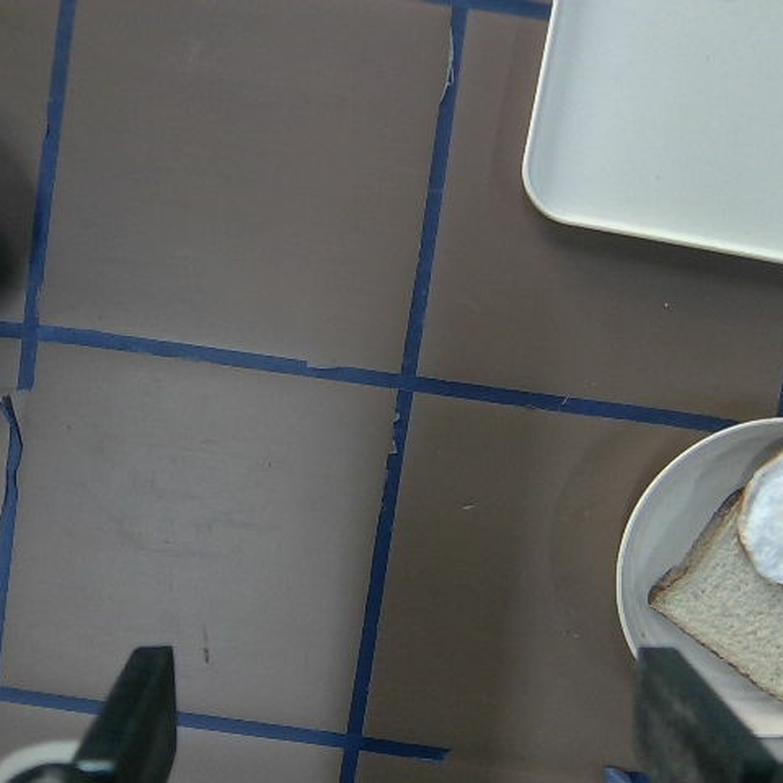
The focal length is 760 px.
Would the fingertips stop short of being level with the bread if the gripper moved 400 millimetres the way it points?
No.

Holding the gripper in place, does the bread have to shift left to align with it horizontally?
Yes.

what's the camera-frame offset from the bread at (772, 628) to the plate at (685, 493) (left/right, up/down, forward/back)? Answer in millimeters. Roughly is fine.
52 millimetres to the left, 84 millimetres up and 4 millimetres forward.

